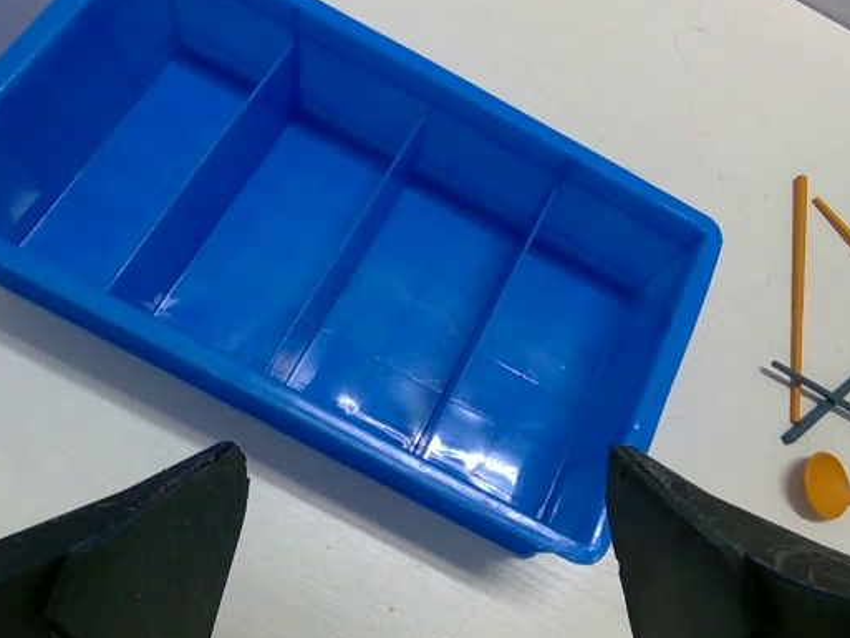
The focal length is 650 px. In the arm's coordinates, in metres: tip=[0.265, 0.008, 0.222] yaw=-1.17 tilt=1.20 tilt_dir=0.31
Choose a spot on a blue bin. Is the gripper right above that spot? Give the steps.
Blue bin: at (211, 171)
Spot straight below the gripper: (346, 534)
Offset right in the image ≈ -0.083 m
Offset up in the image ≈ 0.179 m
Image right, in the arm's axes = (cos(yaw), sin(yaw)) = (cos(-1.17), sin(-1.17)) = (0.390, -0.921)
Image up, in the arm's axes = (-sin(yaw), cos(yaw)) = (0.921, 0.390)
Move = offset right × image right + offset up × image up = -0.083 × (0.390, -0.921) + 0.179 × (0.921, 0.390) = (0.132, 0.146) m
New position = tip + move = (0.265, 0.008) + (0.132, 0.146) = (0.397, 0.154) m
Length of the move = √(0.132² + 0.146²) = 0.197 m
Lined up (within 0.02 m)? 0.197 ≥ 0.02, so no
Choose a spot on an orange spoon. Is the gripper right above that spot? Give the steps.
Orange spoon: at (829, 491)
Spot straight below the gripper: (346, 534)
Offset right in the image ≈ 0.296 m
Offset up in the image ≈ 0.031 m
Image right, in the arm's axes = (cos(yaw), sin(yaw)) = (cos(-1.17), sin(-1.17)) = (0.390, -0.921)
Image up, in the arm's axes = (-sin(yaw), cos(yaw)) = (0.921, 0.390)
Move = offset right × image right + offset up × image up = 0.296 × (0.390, -0.921) + 0.031 × (0.921, 0.390) = (0.144, -0.261) m
New position = tip + move = (0.265, 0.008) + (0.144, -0.261) = (0.409, -0.253) m
Length of the move = √(0.144² + (-0.261)²) = 0.298 m
Lined up (within 0.02 m)? 0.298 ≥ 0.02, so no
